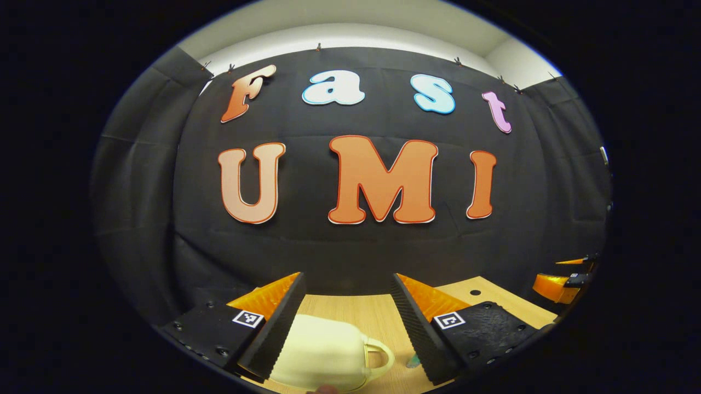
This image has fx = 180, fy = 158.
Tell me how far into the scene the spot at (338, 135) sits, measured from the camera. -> Close to 53.7 centimetres.
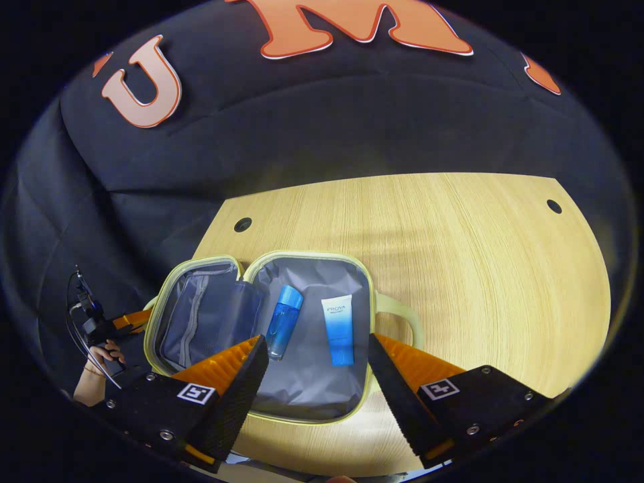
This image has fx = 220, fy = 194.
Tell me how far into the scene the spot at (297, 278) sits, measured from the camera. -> Close to 38.3 centimetres.
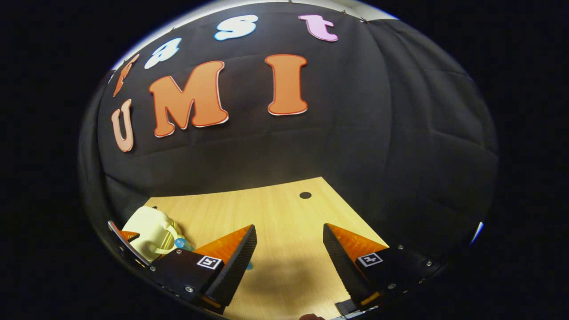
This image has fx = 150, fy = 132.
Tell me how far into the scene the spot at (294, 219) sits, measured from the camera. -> Close to 46.9 centimetres.
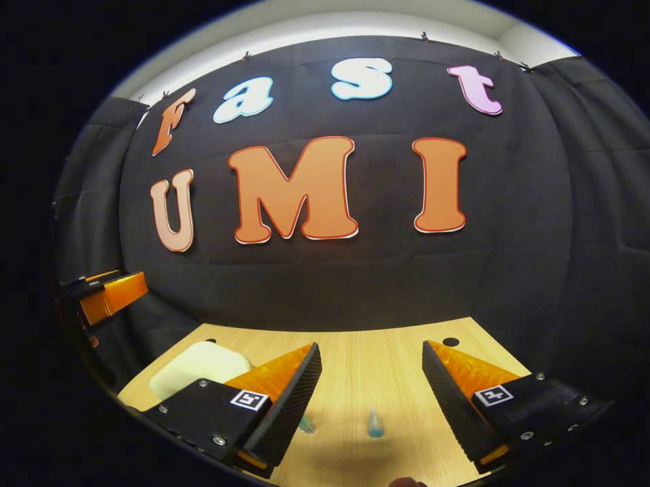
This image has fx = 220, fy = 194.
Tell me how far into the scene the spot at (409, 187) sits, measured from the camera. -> Close to 51.6 centimetres.
